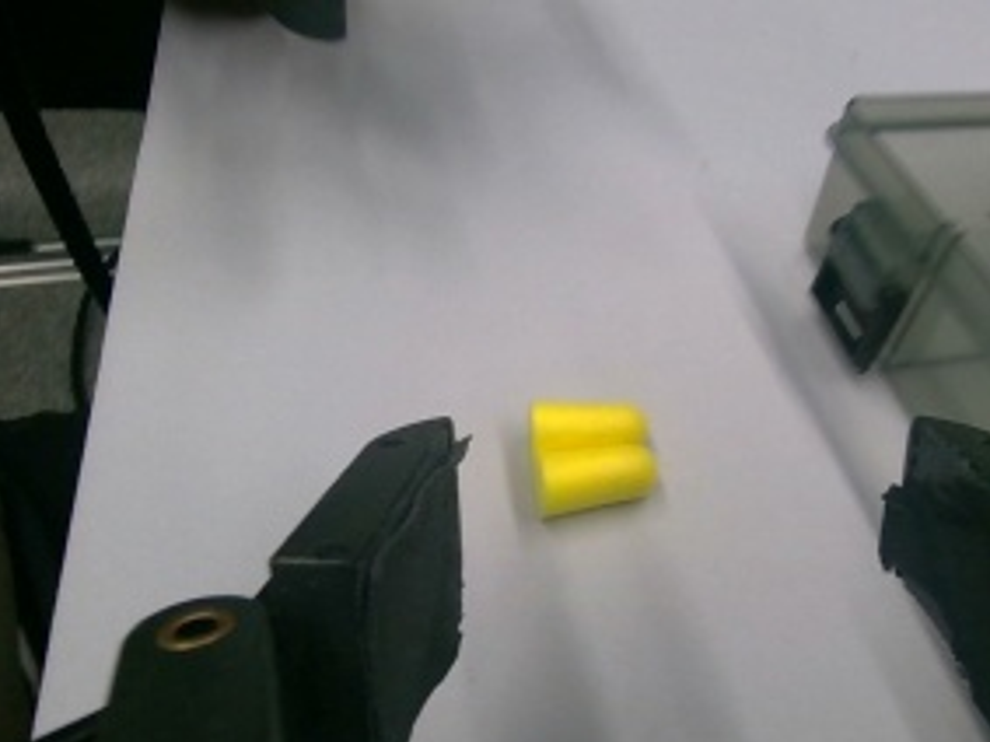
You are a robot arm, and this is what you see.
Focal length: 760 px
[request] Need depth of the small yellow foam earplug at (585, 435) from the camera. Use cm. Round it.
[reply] 15 cm.
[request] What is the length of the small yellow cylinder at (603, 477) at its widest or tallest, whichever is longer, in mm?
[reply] 24 mm.
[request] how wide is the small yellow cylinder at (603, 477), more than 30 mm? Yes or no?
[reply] No.
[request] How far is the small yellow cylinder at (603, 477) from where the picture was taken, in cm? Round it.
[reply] 15 cm.
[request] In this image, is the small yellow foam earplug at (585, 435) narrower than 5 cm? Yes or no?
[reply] Yes.
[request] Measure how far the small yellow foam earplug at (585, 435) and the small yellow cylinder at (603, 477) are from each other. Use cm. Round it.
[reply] 1 cm.
